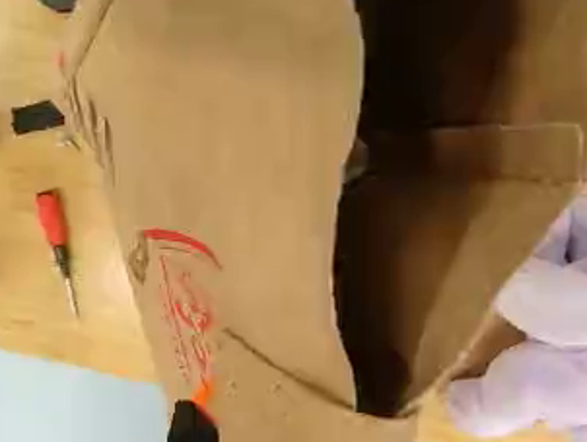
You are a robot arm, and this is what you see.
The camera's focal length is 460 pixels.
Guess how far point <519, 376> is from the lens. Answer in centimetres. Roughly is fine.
52 cm

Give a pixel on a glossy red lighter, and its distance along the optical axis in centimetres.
not visible

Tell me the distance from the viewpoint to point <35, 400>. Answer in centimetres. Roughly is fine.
127 cm

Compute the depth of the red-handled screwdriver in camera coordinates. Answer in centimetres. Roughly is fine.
56 cm

